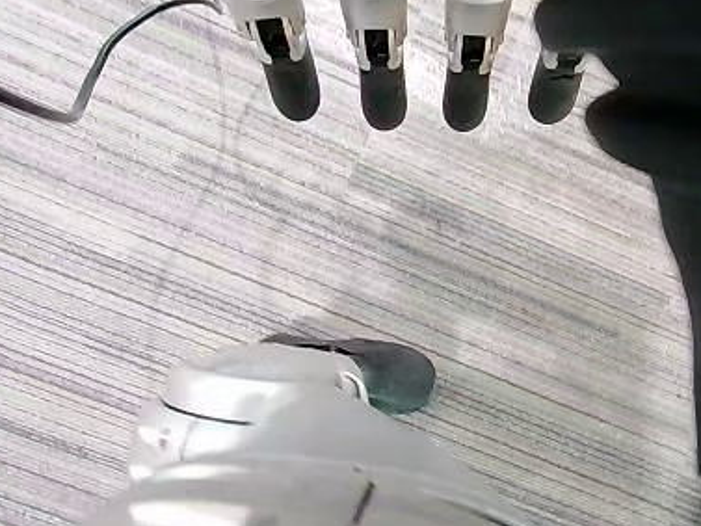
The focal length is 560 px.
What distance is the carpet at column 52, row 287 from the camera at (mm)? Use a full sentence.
The carpet at column 52, row 287 appears at a camera distance of 608 mm.
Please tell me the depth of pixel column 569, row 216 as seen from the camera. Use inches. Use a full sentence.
Seen from the camera, pixel column 569, row 216 lies at a depth of 24.4 in.
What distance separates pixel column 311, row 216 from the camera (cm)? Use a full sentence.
Pixel column 311, row 216 has a depth from the camera of 61.7 cm.
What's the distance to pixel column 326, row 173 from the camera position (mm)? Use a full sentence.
Pixel column 326, row 173 is at a depth of 621 mm.
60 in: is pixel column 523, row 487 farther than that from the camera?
No
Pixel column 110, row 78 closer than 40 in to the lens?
Yes
